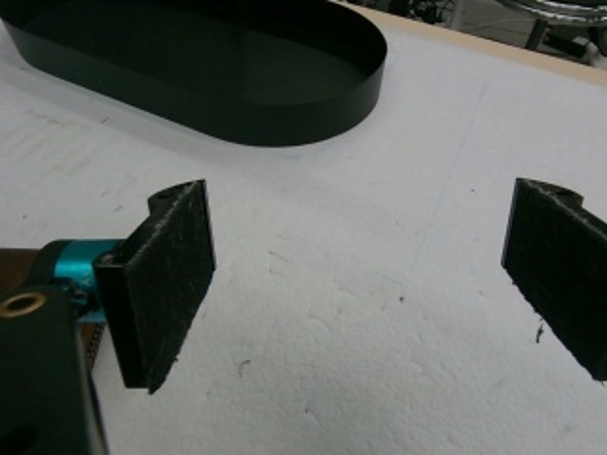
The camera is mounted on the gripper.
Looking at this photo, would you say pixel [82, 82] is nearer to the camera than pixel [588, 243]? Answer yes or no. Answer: No.
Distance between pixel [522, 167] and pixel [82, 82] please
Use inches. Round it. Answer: 11 in.
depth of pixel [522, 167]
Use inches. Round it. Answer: 10 in.
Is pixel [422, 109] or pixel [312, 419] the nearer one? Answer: Pixel [312, 419].
